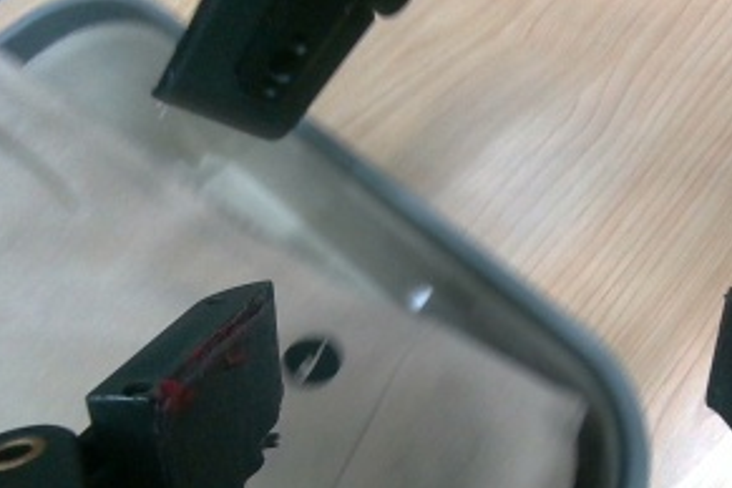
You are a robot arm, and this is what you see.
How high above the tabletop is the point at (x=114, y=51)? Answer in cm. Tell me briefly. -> Measured up from the tabletop, the point at (x=114, y=51) is at 6.6 centimeters.
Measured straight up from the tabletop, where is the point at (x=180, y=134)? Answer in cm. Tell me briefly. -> Relative to the tabletop, the height of the point at (x=180, y=134) is 2.0 centimeters.
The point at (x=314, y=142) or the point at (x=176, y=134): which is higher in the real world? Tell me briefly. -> The one that's higher is the point at (x=314, y=142).
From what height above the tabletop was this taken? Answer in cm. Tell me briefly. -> The lens's height over the tabletop is 21.8 centimeters.
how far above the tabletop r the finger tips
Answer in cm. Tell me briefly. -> The tool tip's height over the tabletop is 11.1 centimeters.
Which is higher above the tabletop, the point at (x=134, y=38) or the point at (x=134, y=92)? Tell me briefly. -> The one that's higher is the point at (x=134, y=38).
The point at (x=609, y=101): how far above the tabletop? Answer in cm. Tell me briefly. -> Measured up from the tabletop, the point at (x=609, y=101) is at 0.0 centimeters.
